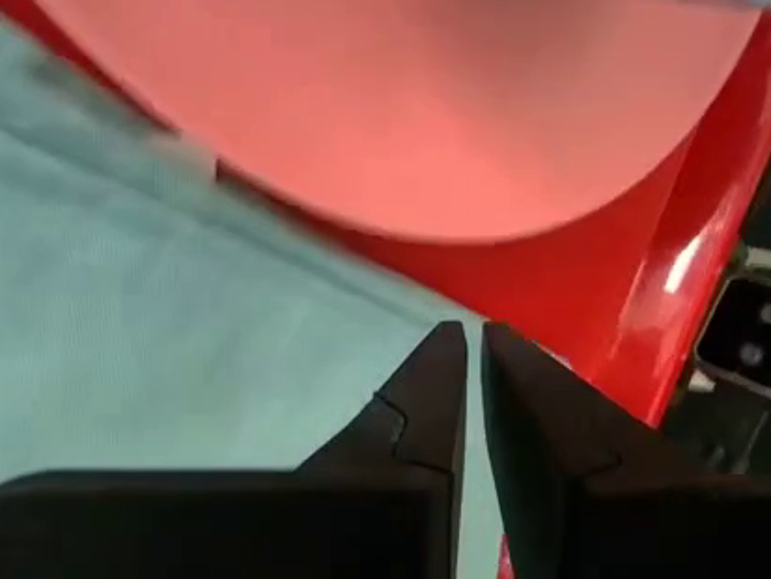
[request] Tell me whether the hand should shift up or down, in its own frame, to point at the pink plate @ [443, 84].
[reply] up
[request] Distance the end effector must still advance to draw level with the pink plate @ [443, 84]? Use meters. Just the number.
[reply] 0.052
